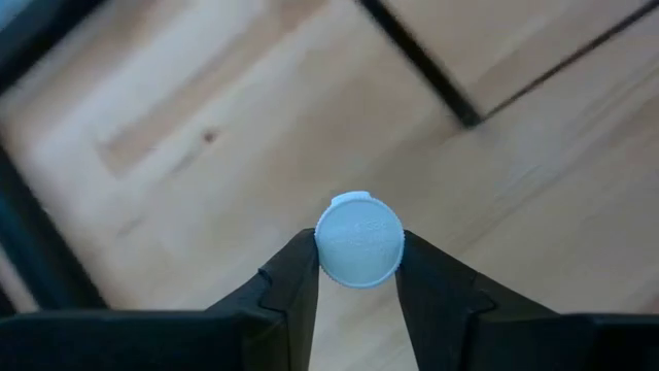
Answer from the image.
Depth estimate for the white bottle cap at [358, 239], please. 9.5 centimeters
Depth ordering question: the surface at [490, 97] in front of the surface at [438, 304] relative to the camera? (yes/no) no
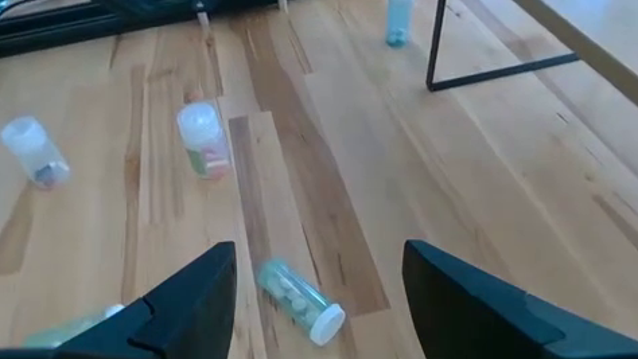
Depth estimate for the surface at [144, 35], please. 54.5 centimeters
Depth ordering question: the surface at [329, 250] in front of the surface at [318, 65] relative to the camera? (yes/no) yes
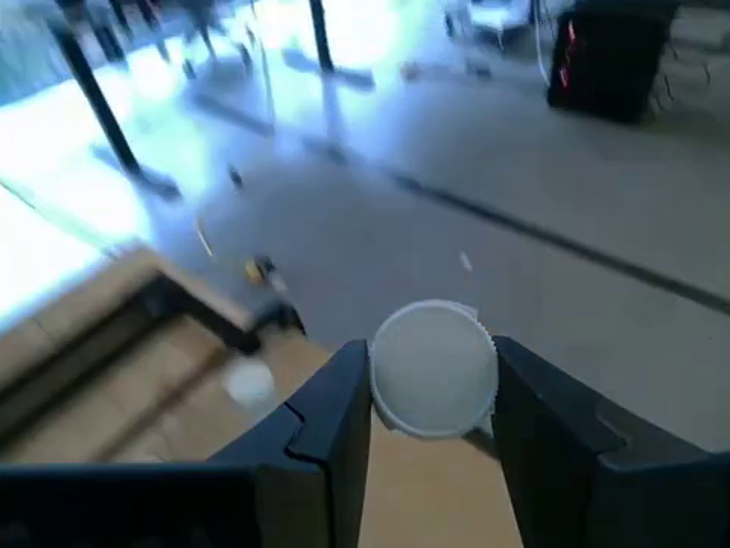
Depth estimate for the surface at [266, 191], please. 220.7 centimeters
Depth ordering question: the surface at [251, 390] in front of the white-capped bottle at [432, 370] relative to the camera? (yes/no) no
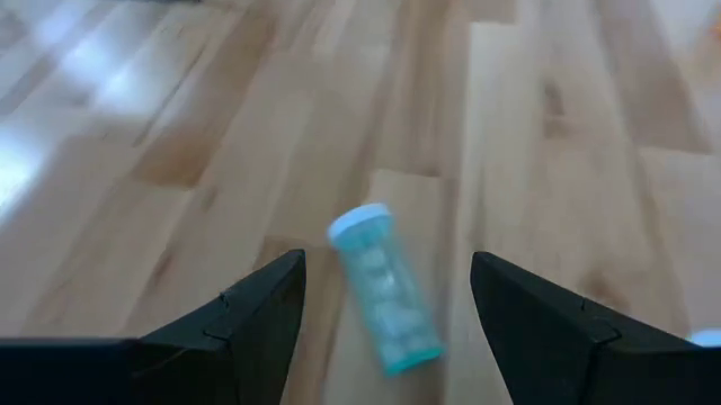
Depth estimate for the green bottle at [384, 289], please. 14.5 centimeters
Depth ordering question: the surface at [192, 178] in front of the surface at [255, 289] relative to the camera? (yes/no) no
